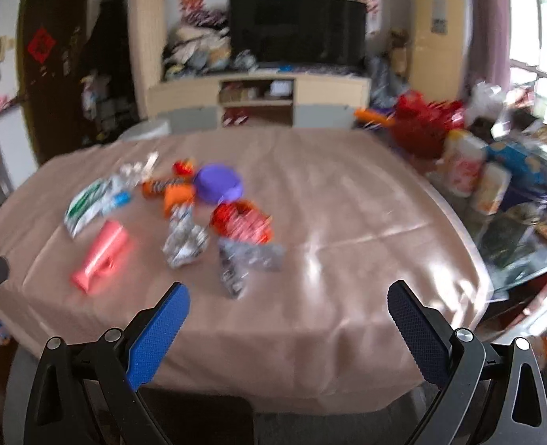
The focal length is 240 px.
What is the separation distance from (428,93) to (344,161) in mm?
1576

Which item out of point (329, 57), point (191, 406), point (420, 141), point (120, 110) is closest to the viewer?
point (191, 406)

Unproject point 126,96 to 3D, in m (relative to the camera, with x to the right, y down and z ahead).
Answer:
(-1.264, -1.048, 1.590)

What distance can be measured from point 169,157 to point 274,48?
155.7 cm

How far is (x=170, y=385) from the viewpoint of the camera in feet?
0.85

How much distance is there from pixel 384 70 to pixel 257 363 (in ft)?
6.03

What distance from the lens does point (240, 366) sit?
0.21m

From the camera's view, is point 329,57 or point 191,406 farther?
point 329,57

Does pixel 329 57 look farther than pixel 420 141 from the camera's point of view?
Yes

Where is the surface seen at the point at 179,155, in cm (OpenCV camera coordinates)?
(-19.3, -13.5, 46.1)

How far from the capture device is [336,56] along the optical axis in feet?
4.93

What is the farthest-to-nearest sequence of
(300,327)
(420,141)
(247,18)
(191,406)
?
1. (247,18)
2. (420,141)
3. (191,406)
4. (300,327)

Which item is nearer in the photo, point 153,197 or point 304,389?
point 304,389

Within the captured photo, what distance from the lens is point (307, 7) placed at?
50.24 inches

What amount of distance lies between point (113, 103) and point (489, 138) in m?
2.44

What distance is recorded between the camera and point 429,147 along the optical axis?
405mm

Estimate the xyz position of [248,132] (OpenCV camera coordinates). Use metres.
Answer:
(-0.062, -0.216, 0.559)

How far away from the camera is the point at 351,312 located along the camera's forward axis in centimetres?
19.1

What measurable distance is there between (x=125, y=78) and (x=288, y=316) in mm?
2193

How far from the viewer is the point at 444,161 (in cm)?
37.1

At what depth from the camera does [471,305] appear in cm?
17.9

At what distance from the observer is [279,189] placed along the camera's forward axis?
34.7 cm

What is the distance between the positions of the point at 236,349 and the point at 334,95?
60.33 inches
